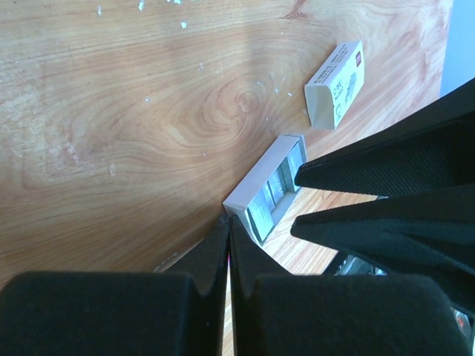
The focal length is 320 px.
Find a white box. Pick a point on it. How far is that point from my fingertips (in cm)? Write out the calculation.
Where the fingertips would meet: pixel (227, 221), depth: about 14.9 cm
White box: pixel (333, 87), depth: about 18.1 cm
Forward = object depth - fingertip depth = 18.1 - 14.9 = 3.2 cm
Right of the fingertips: about 6.0 cm
Down from the fingertips: about -7.2 cm
Total distance = sqrt(forward^2 + right^2 + down^2) = sqrt(3.2^2 + 6.0^2 + (-7.2)^2) = 9.9 cm
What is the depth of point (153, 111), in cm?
11.1
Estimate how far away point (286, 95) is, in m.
0.176
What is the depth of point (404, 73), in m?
0.361
